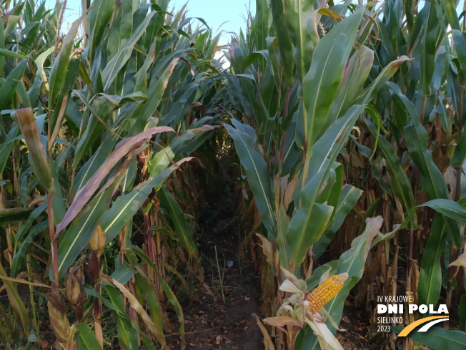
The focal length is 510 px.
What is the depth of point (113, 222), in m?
1.71
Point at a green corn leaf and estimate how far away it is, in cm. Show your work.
Location: (327, 74)
Endpoints: (307, 154), (362, 7)
Size in pixels = √((362 - 307)² + (154 - 7)²) = 157 px
Real size ≈ 46.0 cm
Distance from the camera = focal length × real size / size in pixels = 510 × 46.0 / 157 = 149.4 cm
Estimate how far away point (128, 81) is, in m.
1.90
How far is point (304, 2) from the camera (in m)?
1.57
